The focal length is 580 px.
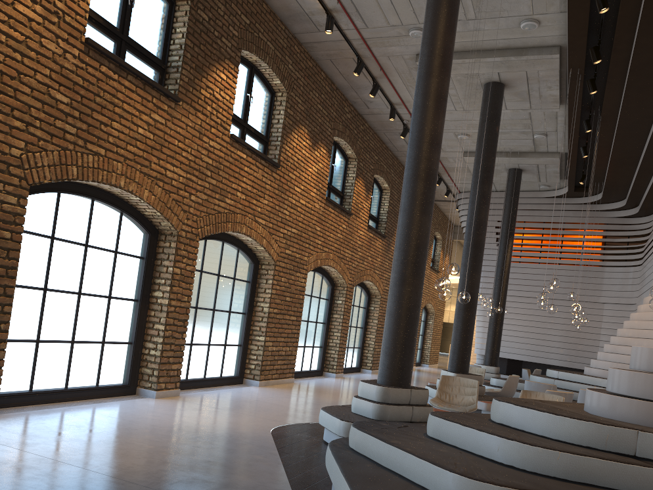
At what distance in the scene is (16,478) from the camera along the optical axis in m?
3.70

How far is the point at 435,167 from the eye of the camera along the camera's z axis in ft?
21.4

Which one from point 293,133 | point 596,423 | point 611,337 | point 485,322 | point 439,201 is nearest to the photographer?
point 596,423

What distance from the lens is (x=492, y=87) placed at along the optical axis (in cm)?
1087

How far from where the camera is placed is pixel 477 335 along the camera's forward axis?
745 inches

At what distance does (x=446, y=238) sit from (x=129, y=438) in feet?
66.4

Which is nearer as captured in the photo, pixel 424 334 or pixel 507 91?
pixel 507 91

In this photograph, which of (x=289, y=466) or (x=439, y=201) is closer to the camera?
(x=289, y=466)

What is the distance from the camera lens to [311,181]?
37.9 ft

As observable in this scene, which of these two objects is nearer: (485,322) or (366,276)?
(366,276)

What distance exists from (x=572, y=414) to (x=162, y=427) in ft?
13.1

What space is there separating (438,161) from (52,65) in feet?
13.3

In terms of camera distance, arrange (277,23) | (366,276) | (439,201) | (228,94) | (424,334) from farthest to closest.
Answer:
(424,334) > (439,201) > (366,276) > (277,23) > (228,94)

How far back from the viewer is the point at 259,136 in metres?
10.0

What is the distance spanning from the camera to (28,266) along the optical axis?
19.8 feet

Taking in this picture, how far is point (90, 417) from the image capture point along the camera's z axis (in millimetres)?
5828

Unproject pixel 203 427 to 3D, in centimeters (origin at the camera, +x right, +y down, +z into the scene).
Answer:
(-133, 197, 608)

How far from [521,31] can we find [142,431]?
8.01m

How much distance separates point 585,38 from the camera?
8.96 meters

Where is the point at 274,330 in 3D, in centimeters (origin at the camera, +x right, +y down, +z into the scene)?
(-95, 155, 1047)

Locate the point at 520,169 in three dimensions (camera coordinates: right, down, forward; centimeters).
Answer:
(516, -198, 1578)

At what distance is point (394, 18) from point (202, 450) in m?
7.28

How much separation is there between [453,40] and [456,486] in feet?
16.8
